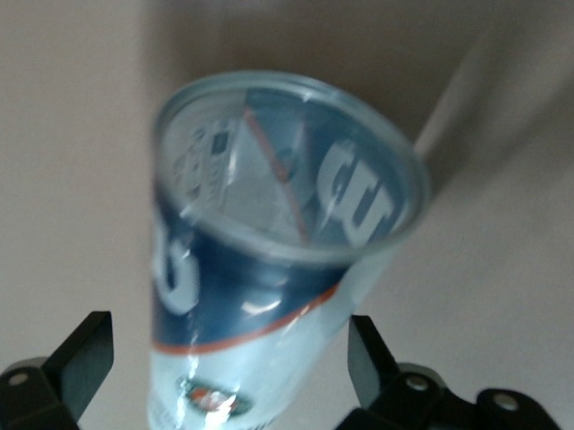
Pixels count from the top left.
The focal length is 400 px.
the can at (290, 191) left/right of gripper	Right
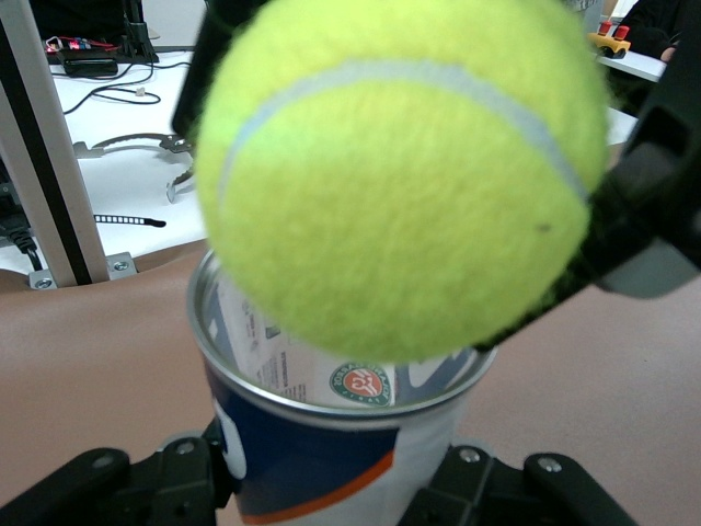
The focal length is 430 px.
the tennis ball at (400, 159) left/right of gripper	Right
